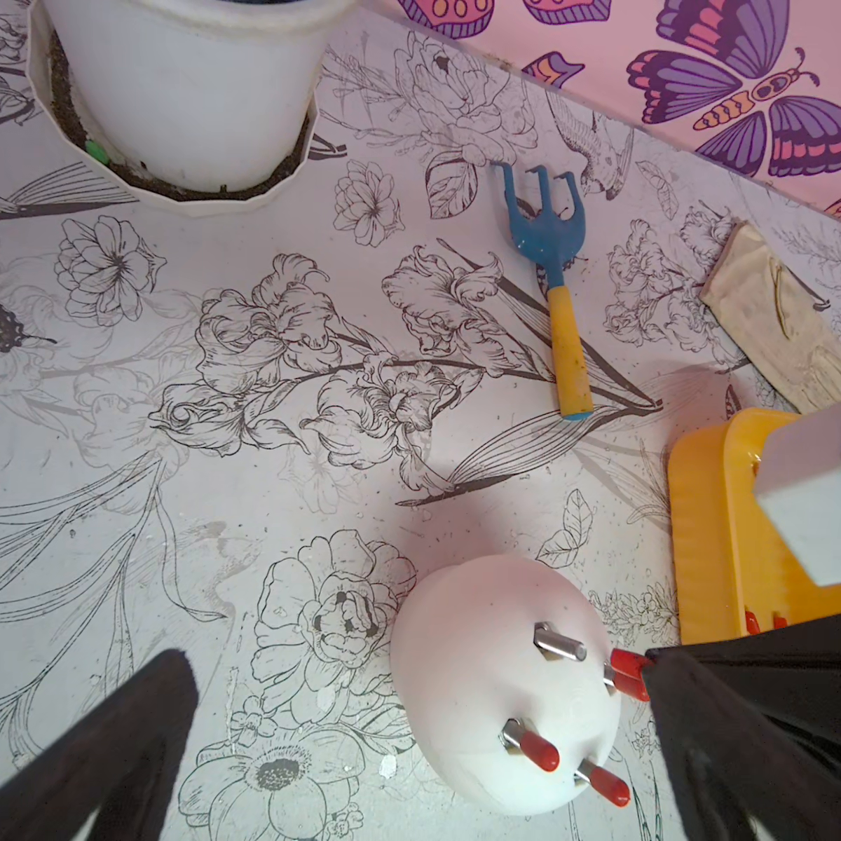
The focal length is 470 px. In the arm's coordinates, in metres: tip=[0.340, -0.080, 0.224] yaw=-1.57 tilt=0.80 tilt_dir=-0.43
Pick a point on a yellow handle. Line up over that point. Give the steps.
Yellow handle: pixel (568, 352)
Going straight down, the gripper lands at: (287, 587)
Offset right in the image ≈ 0.204 m
Offset up in the image ≈ 0.161 m
Image right, in the arm's axes = (cos(yaw), sin(yaw)) = (cos(-1.57), sin(-1.57)) = (0.001, -1.000)
Image up, in the arm's axes = (-sin(yaw), cos(yaw)) = (1.000, 0.001)
Move = offset right × image right + offset up × image up = 0.204 × (0.001, -1.000) + 0.161 × (1.000, 0.001) = (0.161, -0.204) m
Target = tip + move = (0.340, -0.080) + (0.161, -0.204) = (0.501, -0.284) m
Distance to move = √(0.161² + (-0.204)²) = 0.260 m
Lined up before moving (within 0.02 m)? 0.260 ≥ 0.02, so no
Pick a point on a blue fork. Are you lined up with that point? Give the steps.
Blue fork: pixel (549, 237)
Going straight down, the gripper lands at: (287, 587)
Offset right in the image ≈ 0.191 m
Offset up in the image ≈ 0.252 m
Image right, in the arm's axes = (cos(yaw), sin(yaw)) = (cos(-1.57), sin(-1.57)) = (0.001, -1.000)
Image up, in the arm's axes = (-sin(yaw), cos(yaw)) = (1.000, 0.001)
Move = offset right × image right + offset up × image up = 0.191 × (0.001, -1.000) + 0.252 × (1.000, 0.001) = (0.252, -0.191) m
Target = tip + move = (0.340, -0.080) + (0.252, -0.191) = (0.592, -0.271) m
Distance to move = √(0.252² + (-0.191)²) = 0.316 m
Lined up (within 0.02 m)? 0.316 ≥ 0.02, so no
